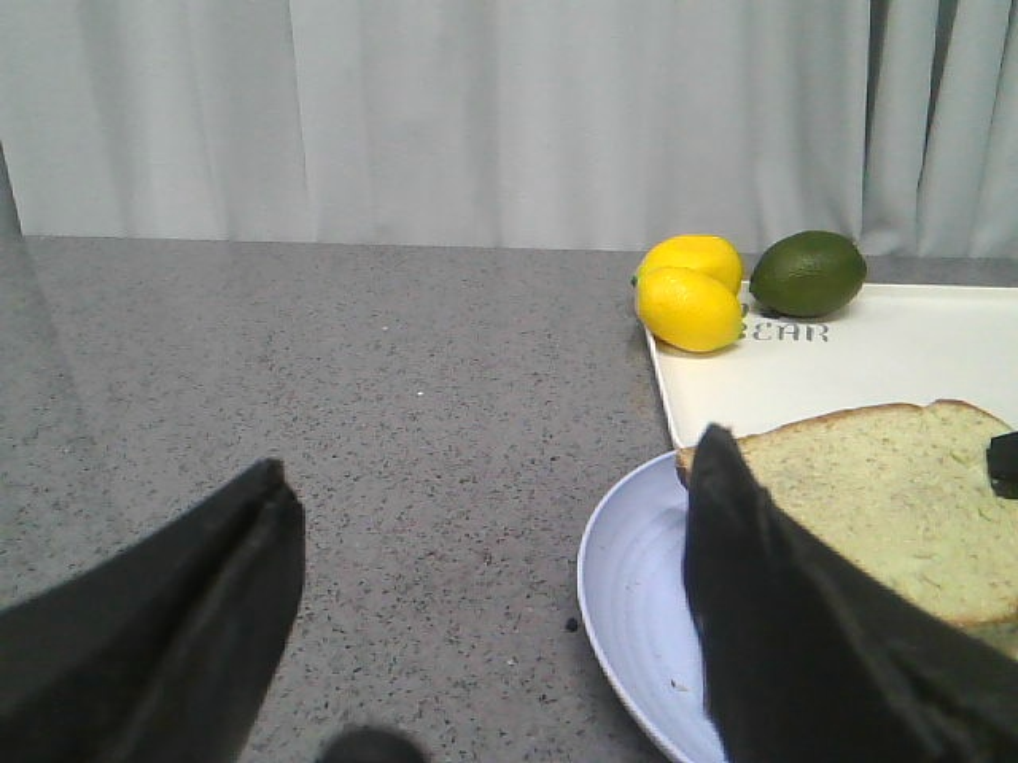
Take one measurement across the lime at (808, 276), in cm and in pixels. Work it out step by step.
True size ≈ 6.8 cm
Opposite edges: (808, 231), (808, 318)
Size in pixels = 318 − 231 = 87 px
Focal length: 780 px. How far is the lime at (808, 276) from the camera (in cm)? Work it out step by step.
Distance = focal length × true size ÷ size in pixels = 780 × 6.8 ÷ 87 = 61.0 cm
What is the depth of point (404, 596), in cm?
36.3
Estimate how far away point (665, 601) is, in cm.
35.6
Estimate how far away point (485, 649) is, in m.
0.34
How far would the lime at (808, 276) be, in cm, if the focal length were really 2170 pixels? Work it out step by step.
Distance = focal length × true size ÷ size in pixels = 2170 × 6.8 ÷ 87 = 169.6 cm
